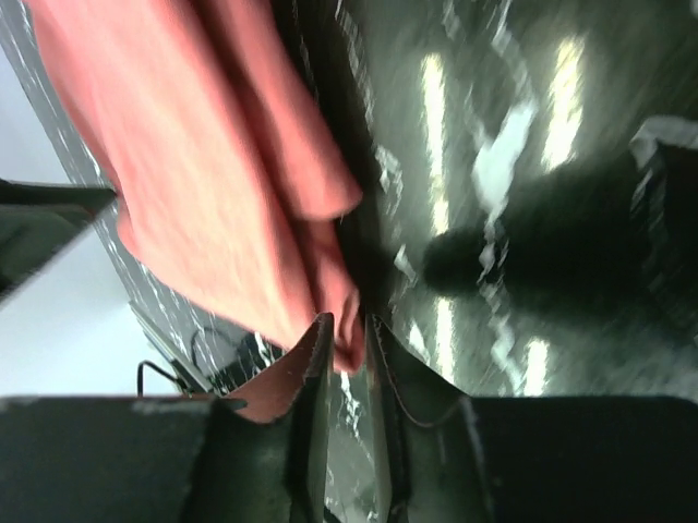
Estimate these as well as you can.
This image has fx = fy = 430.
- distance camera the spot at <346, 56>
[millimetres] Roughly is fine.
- around 124 millimetres
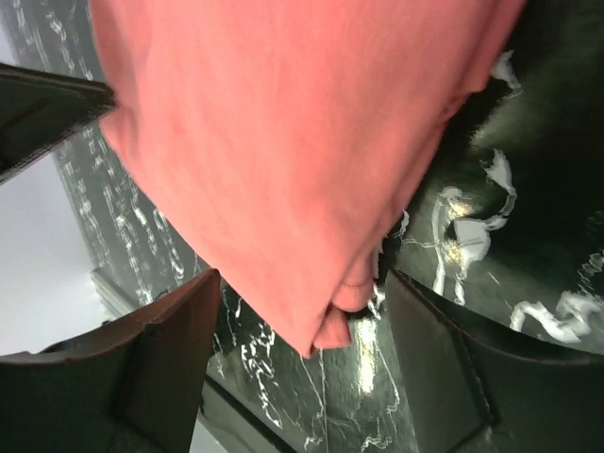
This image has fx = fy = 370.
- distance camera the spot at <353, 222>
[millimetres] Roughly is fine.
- around 148 millimetres
